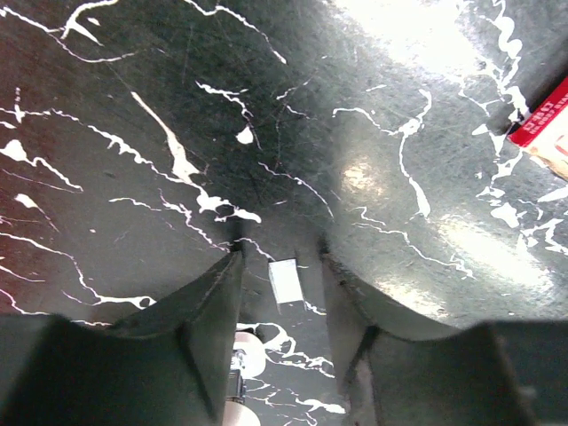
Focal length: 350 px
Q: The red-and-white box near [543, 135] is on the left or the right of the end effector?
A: Right
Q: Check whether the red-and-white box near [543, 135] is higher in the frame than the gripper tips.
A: Yes
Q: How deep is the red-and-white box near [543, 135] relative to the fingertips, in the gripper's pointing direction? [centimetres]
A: Around 1.1 cm
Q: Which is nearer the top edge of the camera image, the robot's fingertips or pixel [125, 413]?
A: The robot's fingertips
